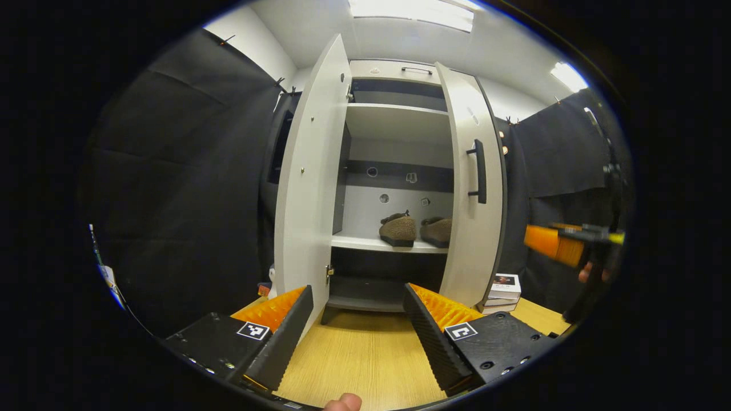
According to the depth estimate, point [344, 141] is fifty-nine centimetres from the camera.
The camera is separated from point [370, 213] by seventy-two centimetres.
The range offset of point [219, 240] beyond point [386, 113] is ten centimetres.
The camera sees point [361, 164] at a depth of seventy-one centimetres.
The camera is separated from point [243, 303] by sixty-eight centimetres.
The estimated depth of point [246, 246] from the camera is seventy-seven centimetres.
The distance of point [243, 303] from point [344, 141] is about one hundred one centimetres.
